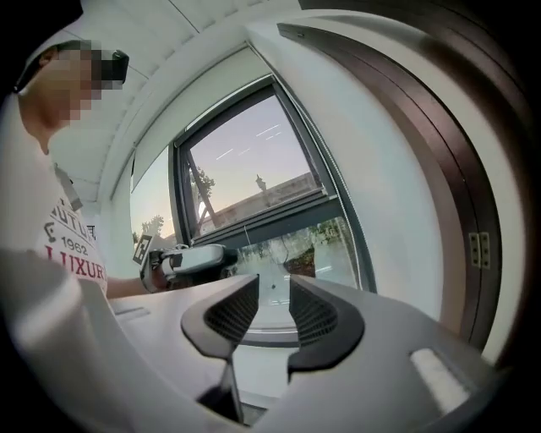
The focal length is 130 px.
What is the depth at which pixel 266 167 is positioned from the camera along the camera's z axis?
0.59m

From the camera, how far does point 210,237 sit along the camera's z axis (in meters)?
0.64

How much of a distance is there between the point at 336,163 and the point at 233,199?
50.4cm

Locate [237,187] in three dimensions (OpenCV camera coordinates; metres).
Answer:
(-0.188, -0.133, 0.633)

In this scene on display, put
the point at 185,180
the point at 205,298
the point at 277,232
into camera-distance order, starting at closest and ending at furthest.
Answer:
the point at 205,298
the point at 277,232
the point at 185,180

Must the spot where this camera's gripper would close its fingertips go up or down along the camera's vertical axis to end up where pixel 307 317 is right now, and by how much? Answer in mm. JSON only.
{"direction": "down", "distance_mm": 25}

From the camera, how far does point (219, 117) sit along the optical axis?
67.5 centimetres

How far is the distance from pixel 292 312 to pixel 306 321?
21 mm

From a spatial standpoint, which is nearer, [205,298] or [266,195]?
[205,298]

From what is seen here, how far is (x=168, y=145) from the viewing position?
743 millimetres

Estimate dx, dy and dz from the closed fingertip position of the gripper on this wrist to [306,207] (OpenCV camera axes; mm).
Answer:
(136, -76, 400)

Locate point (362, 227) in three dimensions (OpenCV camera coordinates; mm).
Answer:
(318, 50, 409)

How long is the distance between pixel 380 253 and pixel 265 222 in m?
0.47

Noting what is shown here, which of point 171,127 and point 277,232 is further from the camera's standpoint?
point 171,127

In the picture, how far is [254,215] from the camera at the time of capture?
1.884 feet

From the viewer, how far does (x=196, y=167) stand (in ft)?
2.38

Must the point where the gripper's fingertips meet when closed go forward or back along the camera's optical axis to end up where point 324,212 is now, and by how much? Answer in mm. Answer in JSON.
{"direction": "forward", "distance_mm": 388}

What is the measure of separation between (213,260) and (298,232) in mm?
468

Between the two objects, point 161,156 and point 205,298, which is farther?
point 161,156

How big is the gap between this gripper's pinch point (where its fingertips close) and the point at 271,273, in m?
0.59

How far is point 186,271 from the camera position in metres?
0.15

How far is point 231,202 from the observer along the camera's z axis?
643 mm

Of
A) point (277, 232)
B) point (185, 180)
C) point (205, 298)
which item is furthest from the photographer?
point (185, 180)

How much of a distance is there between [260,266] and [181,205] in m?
0.61

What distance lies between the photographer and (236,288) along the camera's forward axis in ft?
0.25

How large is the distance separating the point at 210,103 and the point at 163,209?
781 millimetres

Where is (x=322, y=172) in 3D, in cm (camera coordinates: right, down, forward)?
(19.3, -16.2, 48.3)
